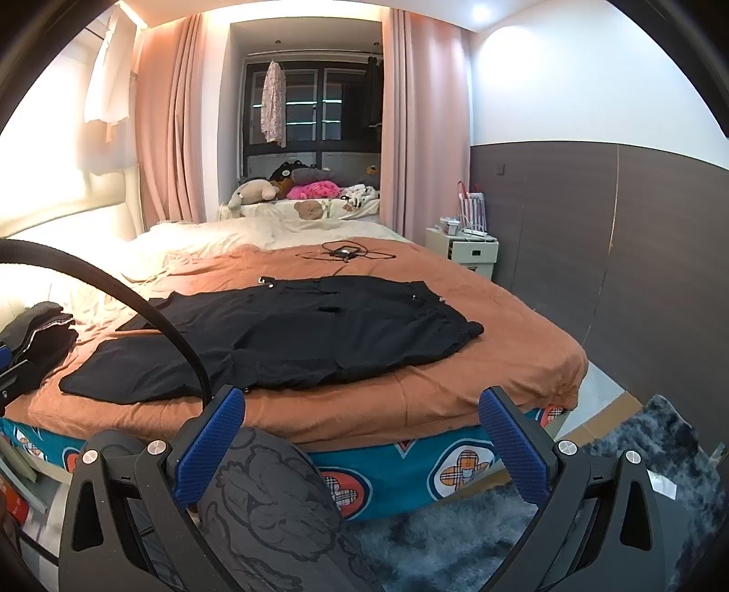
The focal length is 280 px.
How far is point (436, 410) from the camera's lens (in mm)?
305

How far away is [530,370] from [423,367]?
0.510ft

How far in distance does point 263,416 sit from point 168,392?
0.119 metres

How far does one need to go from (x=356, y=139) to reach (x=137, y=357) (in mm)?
2690

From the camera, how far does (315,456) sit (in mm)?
306

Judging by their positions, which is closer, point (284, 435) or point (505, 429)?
point (505, 429)

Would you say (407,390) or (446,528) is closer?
(407,390)

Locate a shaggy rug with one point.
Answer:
(486, 539)

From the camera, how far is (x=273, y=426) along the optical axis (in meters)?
0.274

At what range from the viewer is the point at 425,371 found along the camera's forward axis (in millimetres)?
339

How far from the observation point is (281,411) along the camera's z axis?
0.929 feet

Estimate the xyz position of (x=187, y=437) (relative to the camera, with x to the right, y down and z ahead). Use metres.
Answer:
(-0.054, 0.040, 0.070)

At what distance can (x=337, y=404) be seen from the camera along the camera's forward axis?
0.297m

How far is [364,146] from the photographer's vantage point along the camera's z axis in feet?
7.967

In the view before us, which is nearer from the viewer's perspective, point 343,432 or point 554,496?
point 554,496

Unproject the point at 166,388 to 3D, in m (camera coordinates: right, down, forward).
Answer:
(-0.226, 0.094, 0.267)

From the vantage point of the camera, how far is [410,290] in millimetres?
547

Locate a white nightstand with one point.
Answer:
(469,251)

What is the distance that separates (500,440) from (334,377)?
24.2 cm
